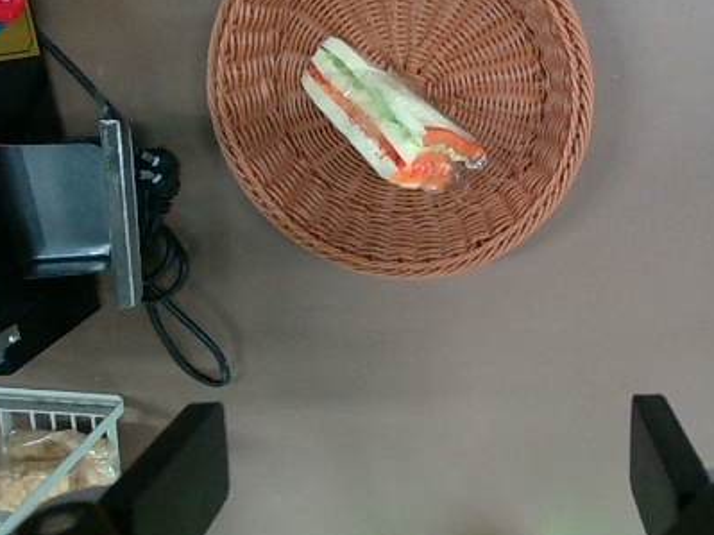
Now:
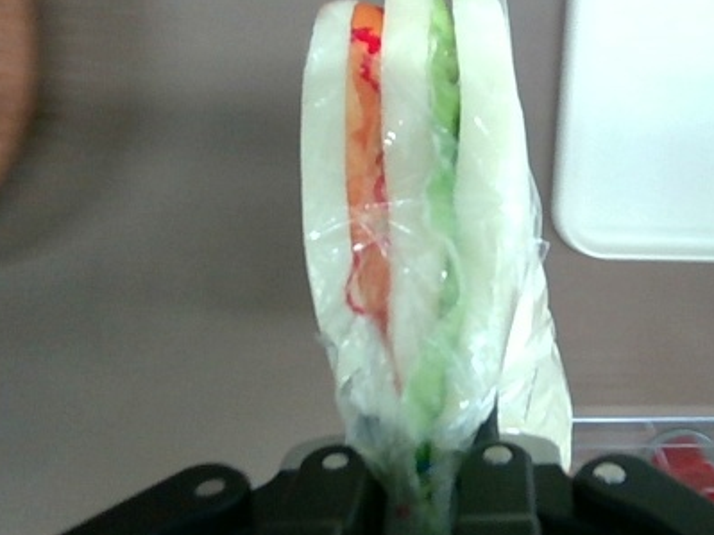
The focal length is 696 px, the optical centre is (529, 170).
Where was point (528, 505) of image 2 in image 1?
on the gripper
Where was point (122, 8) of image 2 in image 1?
[615, 72]
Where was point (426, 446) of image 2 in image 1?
moved
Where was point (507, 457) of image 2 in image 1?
on the gripper
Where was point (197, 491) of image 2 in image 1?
on the gripper
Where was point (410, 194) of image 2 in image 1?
out of view
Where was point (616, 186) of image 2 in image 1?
out of view
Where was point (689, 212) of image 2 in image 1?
out of view
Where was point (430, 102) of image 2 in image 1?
out of view
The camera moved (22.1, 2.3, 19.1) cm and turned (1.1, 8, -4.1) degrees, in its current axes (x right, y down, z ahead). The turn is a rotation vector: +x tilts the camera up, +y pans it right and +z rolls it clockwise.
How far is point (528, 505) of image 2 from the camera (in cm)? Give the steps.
Match in image 1: it moves with the camera, so can't triangulate
Depth by eye ≈ 9.9 cm
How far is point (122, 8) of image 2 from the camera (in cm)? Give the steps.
Match in image 1: (615, 72)
Lens distortion: small
With the camera's turn undone = (615, 72) rotated by (-1.1, -8, 4.1) degrees = (524, 89)
Shift in x = 524 - 122 = 402 px
Pixels from centre = 524 - 529 = -5 px
Depth = (focal length × move right - pixels from centre × move ahead) / shift = (696 × 22.1 - (-5) × 19.1) / 402 = (15381.6 - (-95.5)) / 402 = 15477.1 / 402 = 38.5 cm
